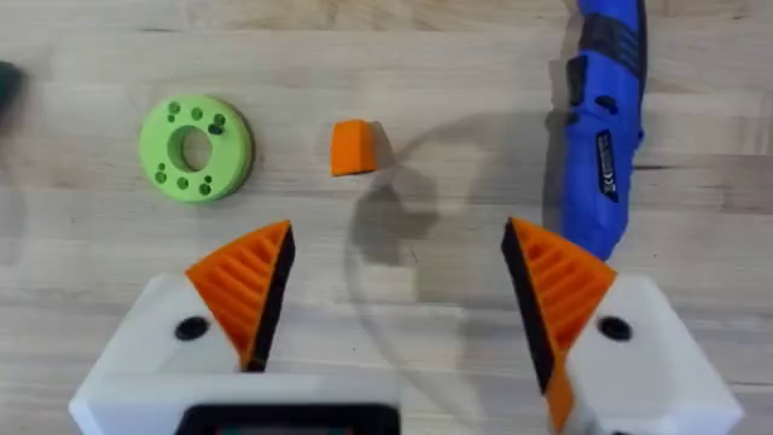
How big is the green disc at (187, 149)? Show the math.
Physical span ~ 9.1 cm
Edge pixels: (140, 149), (251, 149)
Span in pixels = 251 - 140 = 111 px
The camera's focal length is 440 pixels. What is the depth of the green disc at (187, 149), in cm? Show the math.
Depth = focal length * physical span / span in pixels = 440 * 9.1 / 111 = 36.1 cm
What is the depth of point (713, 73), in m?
0.34
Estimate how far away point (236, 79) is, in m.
0.37
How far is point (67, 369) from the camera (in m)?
0.41
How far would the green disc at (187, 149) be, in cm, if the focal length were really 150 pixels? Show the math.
Depth = focal length * physical span / span in pixels = 150 * 9.1 / 111 = 12.3 cm
